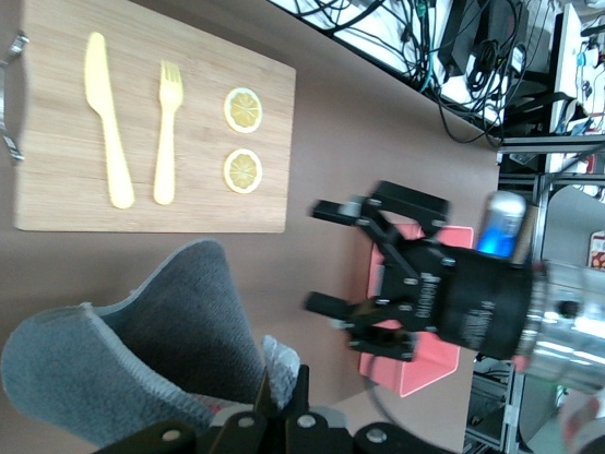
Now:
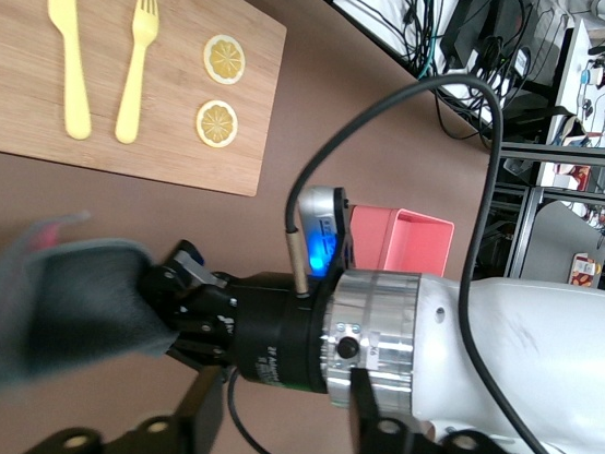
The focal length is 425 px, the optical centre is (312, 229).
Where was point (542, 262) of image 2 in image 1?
[560, 247]
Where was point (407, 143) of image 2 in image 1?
[418, 155]
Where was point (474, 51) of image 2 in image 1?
[471, 56]
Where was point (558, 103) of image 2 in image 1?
[557, 89]
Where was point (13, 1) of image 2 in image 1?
[57, 95]
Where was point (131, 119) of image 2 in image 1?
[168, 181]
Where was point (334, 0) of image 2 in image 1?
[335, 33]
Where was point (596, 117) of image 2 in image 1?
[596, 96]
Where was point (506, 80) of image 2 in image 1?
[505, 78]
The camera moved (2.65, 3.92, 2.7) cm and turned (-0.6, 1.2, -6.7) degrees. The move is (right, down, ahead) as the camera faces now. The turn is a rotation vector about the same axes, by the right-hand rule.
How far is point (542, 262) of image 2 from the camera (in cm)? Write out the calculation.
Match in image 1: (560, 247)
Lens distortion: small
Corrected for the turn = (560, 247) rotated by (0.6, -1.2, 6.7) degrees = (545, 270)
Disparity in y = 270 − 262 = 8 px, too small to triangulate
Estimated depth ≈ 189.9 cm
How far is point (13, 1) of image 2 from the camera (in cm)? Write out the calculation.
Match in image 1: (57, 95)
Lens distortion: small
Corrected for the turn = (57, 95) rotated by (0.6, -1.2, 6.7) degrees = (62, 58)
Disparity in y = 58 − 1 = 57 px
Pixels from centre = 58 − 229 = -171 px
Depth = (focal length × move down − pixels from centre × move ahead) ÷ disparity = (425 × 3.92 − (-171) × 2.7) ÷ 57 = (1666 − (-461.7)) ÷ 57 = 2127.7 ÷ 57 = 37.3 cm
